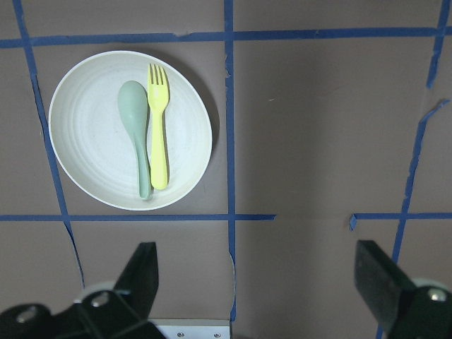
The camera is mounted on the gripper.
**Suppose a toy car drives from the spoon seen at (x=132, y=100) straight to the photo's right side. Does it have to cross the middle of the photo?
A. yes B. no**
A

**Reading the photo right to left like a line of Arabic text, do you come to the fork seen at (x=157, y=80) after or before the photo's centre?
A. after B. before**
A

**To spot the plate seen at (x=92, y=144) near the end of an edge-to-edge sweep of the photo, should the sweep begin at the left or right edge?
A. left B. right**
B

**Should the camera swing left or right to bring the plate seen at (x=92, y=144) toward the centre of the view?
A. left B. right**
A

